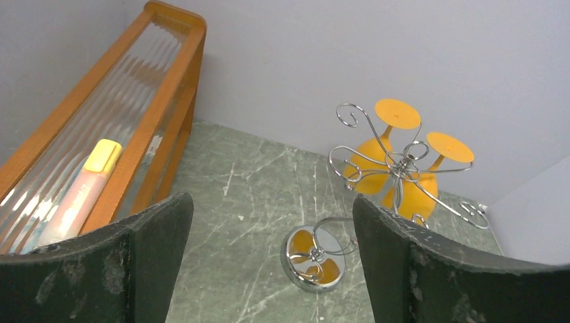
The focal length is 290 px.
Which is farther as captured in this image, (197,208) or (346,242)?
(346,242)

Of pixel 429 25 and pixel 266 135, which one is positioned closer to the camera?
pixel 429 25

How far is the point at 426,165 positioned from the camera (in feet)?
1.565

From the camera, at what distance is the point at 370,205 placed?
0.124 meters

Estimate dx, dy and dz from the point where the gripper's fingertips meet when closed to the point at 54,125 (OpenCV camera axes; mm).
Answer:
(-236, -57, 154)

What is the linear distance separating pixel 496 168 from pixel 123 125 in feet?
3.211

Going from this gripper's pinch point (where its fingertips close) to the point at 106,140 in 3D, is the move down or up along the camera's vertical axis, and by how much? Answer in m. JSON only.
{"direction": "up", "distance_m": 0.040}

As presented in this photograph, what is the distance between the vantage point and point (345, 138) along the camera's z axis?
818 mm

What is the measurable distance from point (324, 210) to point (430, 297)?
66.9 cm

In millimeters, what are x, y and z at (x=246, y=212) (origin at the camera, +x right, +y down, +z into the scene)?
(-85, 110, 653)

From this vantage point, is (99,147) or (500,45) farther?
(500,45)

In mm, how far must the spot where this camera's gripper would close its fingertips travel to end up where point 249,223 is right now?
506

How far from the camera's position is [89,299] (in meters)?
0.071

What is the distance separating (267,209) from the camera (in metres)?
0.677

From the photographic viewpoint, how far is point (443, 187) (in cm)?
94.0

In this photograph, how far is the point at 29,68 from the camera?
37.8 cm

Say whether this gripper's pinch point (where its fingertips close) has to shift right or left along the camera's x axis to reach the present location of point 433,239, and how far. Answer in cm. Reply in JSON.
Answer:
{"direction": "right", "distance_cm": 5.1}

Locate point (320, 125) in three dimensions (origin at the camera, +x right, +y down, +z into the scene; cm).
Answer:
(9.8, -10.3, 79.2)

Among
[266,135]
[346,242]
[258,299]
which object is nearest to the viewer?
[258,299]

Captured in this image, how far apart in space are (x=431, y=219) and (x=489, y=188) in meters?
0.258

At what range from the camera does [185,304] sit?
0.495 meters

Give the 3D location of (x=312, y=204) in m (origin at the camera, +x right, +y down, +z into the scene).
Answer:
(0.071, 0.103, 0.732)

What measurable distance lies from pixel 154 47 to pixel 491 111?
77.2 cm

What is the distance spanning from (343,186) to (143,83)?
1.886 feet

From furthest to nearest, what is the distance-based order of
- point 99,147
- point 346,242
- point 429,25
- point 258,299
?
point 346,242, point 429,25, point 258,299, point 99,147

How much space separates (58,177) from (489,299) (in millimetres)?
330

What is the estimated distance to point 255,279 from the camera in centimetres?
56.4
